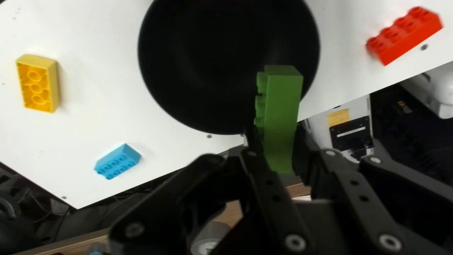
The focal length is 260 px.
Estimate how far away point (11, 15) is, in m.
0.268
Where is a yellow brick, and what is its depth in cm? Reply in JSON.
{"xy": [36, 67], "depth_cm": 28.4}
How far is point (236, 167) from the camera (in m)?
0.122
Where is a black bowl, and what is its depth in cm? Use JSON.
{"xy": [211, 40], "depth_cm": 29.1}
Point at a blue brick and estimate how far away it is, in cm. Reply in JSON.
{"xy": [117, 162], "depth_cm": 37.9}
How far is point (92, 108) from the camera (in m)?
0.345
